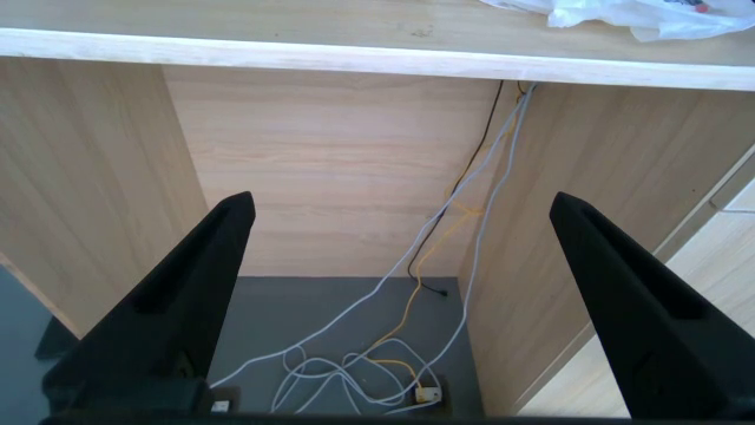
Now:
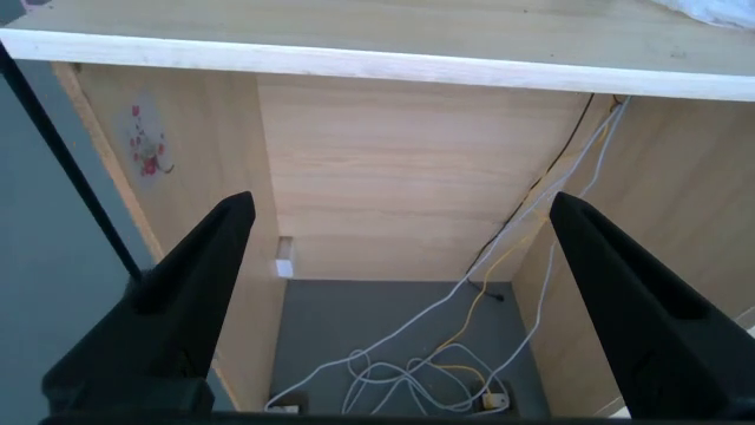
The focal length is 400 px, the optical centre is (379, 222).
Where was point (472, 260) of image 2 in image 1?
[411, 255]
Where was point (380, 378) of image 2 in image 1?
[314, 373]
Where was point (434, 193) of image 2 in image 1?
[361, 187]
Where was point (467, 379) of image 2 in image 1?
[401, 373]
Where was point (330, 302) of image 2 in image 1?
[272, 297]
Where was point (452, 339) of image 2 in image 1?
[390, 334]
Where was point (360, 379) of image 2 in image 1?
[293, 374]
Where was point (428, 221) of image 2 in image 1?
[361, 215]
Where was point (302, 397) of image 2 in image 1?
[233, 392]
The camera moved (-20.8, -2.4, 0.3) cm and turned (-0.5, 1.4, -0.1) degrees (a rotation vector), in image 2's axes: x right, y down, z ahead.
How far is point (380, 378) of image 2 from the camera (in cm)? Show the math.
Match in image 1: (314, 373)
Lens distortion: small
Without the rotation = (314, 373) rotated by (0.5, -1.4, 0.1) degrees = (304, 370)
Shift in x = 304 − 380 = -76 px
Pixels from centre = 304 − 379 = -75 px
Depth = (focal length × move right − pixels from centre × move ahead) ÷ shift = (400 × (-20.8) − (-75) × 0.3) ÷ (-76) = (-8320 − (-22.5)) ÷ (-76) = -8297.5 ÷ (-76) = 109.2 cm
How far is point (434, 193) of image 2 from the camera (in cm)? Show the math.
Match in image 1: (361, 187)
Lens distortion: small
Without the rotation = (361, 187) rotated by (0.5, -1.4, 0.1) degrees = (351, 183)
Shift in x = 351 − 434 = -83 px
Pixels from centre = 351 − 379 = -28 px
Depth = (focal length × move right − pixels from centre × move ahead) ÷ shift = (400 × (-20.8) − (-28) × 0.3) ÷ (-83) = (-8320 − (-8.4)) ÷ (-83) = -8311.6 ÷ (-83) = 100.1 cm
